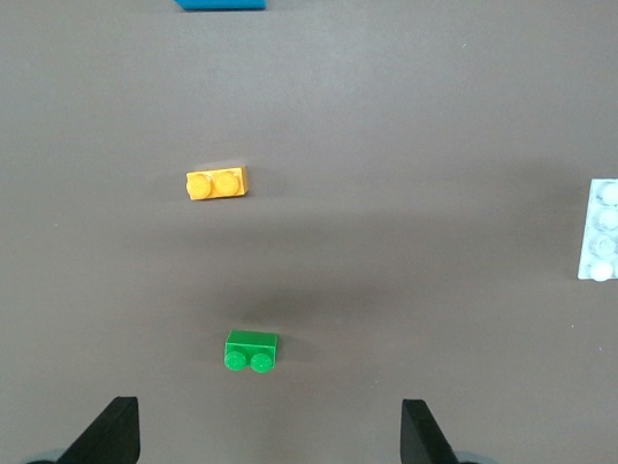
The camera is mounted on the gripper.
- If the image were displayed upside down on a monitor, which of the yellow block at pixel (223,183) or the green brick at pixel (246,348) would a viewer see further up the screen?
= the green brick
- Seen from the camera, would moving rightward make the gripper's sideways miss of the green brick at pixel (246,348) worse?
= yes
